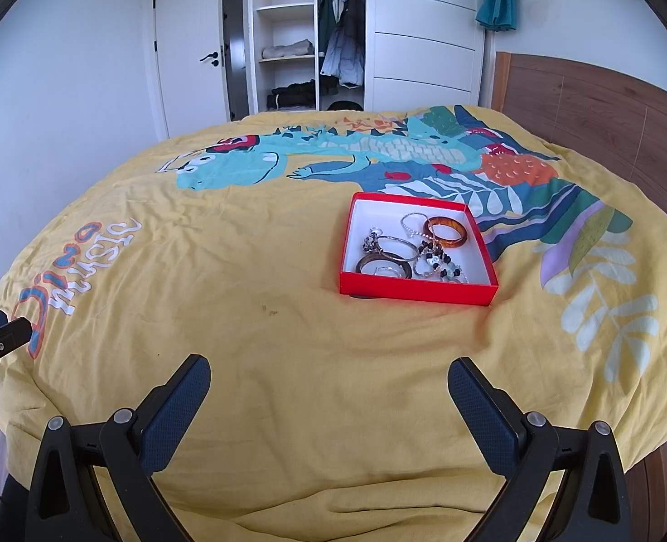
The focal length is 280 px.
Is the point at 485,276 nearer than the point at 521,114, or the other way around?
the point at 485,276

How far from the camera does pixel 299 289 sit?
1.152 ft

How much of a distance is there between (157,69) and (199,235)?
7.860 ft

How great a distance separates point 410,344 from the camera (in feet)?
0.94

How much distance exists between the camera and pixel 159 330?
0.29 metres

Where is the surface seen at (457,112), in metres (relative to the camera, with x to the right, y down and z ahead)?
(0.518, -0.663, 0.950)

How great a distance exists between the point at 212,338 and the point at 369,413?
0.19 meters

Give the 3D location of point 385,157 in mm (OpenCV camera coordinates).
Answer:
(140, -304, 701)

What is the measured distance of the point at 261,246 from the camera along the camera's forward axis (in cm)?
42.1

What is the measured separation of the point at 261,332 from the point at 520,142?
0.94 metres

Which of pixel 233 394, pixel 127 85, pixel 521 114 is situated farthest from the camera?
pixel 127 85

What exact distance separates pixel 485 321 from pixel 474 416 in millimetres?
259

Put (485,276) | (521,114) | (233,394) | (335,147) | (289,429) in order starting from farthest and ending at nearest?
(521,114) → (335,147) → (485,276) → (233,394) → (289,429)

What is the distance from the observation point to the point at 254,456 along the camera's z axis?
19.9cm

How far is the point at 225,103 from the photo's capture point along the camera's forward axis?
1633 millimetres

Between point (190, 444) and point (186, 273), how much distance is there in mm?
253

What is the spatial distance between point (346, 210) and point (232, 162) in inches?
17.36

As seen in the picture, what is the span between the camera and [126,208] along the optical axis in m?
0.54

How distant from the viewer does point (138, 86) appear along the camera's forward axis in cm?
154.4

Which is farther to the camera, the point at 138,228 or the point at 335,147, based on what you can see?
the point at 335,147

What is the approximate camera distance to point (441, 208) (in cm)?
46.3

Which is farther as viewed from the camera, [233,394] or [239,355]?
[239,355]

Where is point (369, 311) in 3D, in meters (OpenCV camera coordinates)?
(0.042, 0.047, 0.324)
